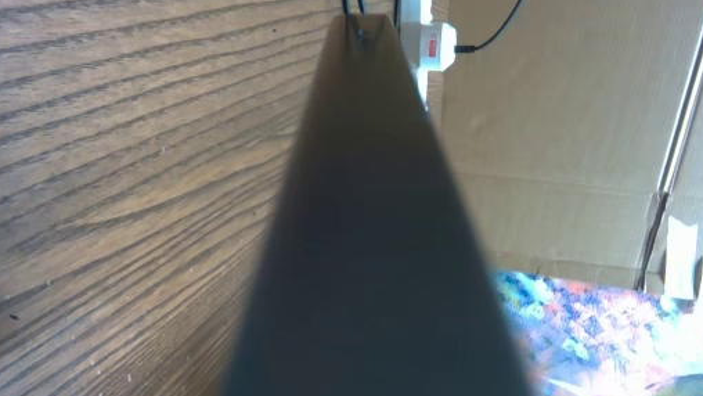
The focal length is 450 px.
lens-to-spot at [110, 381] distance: 161 mm
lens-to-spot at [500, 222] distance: 942 mm
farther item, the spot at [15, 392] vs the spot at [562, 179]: the spot at [562, 179]
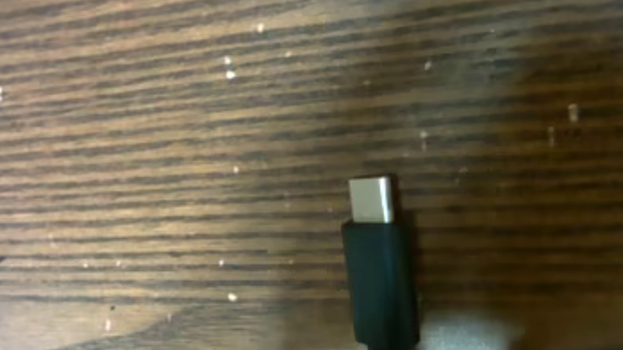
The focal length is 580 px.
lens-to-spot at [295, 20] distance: 93 mm
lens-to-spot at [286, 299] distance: 106 mm
